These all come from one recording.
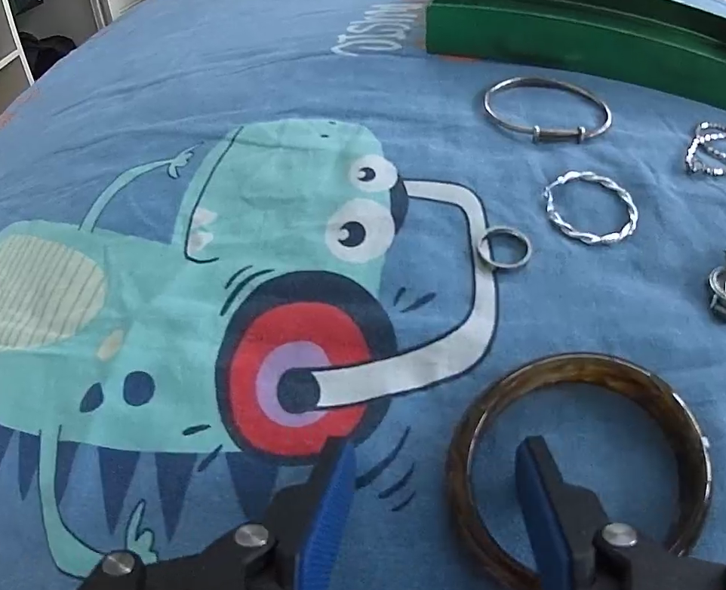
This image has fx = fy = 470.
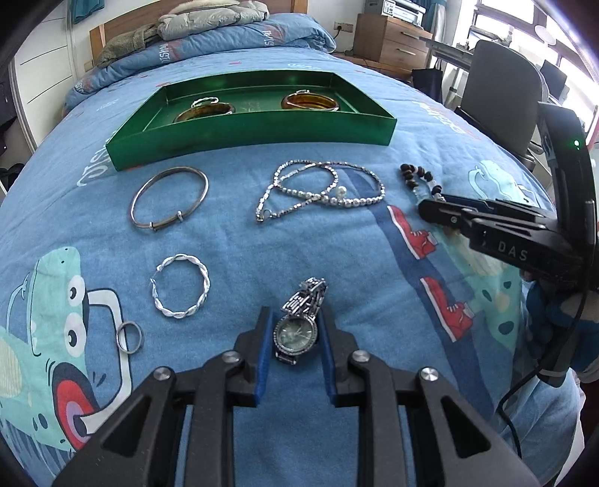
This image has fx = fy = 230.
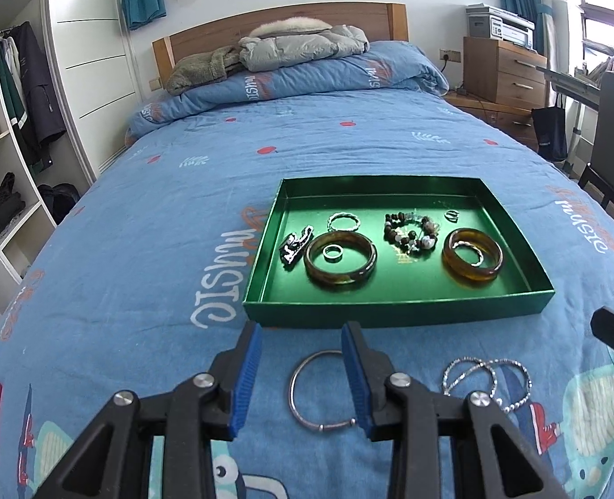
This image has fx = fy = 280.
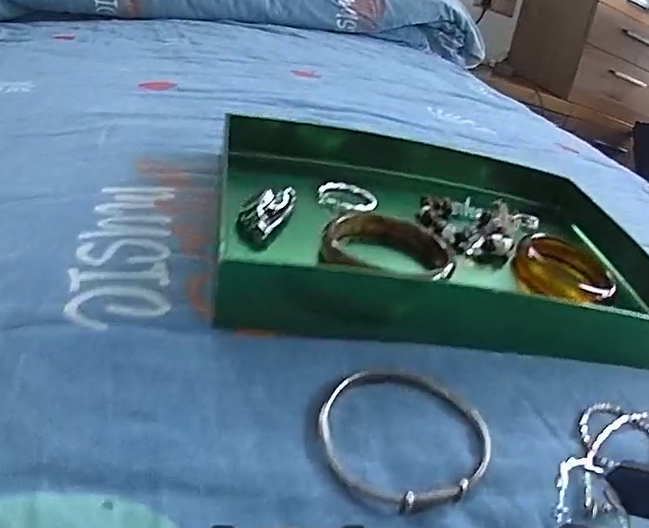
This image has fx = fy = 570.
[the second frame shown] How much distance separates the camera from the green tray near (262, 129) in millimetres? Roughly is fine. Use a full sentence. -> The green tray near (262, 129) sits 189 mm from the camera.
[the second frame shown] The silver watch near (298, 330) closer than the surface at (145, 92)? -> Yes.
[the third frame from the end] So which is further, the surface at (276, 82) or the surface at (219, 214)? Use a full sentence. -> Depth comparison of the surface at (276, 82) and the surface at (219, 214): the farther is the surface at (276, 82).
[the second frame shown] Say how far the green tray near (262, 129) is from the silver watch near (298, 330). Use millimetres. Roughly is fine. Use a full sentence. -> The 3D distance between the green tray near (262, 129) and the silver watch near (298, 330) comes to 173 mm.
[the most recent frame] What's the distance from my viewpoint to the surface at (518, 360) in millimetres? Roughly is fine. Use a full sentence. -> In camera coordinates, the surface at (518, 360) has a depth of 271 mm.
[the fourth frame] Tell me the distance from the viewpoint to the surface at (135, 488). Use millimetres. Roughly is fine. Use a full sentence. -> The image puts the surface at (135, 488) at a depth of 169 mm.
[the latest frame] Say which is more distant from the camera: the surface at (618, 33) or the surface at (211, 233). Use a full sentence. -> Given the surface at (618, 33) and the surface at (211, 233), the farther one from the lens is the surface at (618, 33).
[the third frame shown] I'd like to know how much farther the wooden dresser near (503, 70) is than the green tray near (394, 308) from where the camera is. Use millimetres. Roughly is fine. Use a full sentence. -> The depth gap between the green tray near (394, 308) and the farther wooden dresser near (503, 70) is 849 mm.
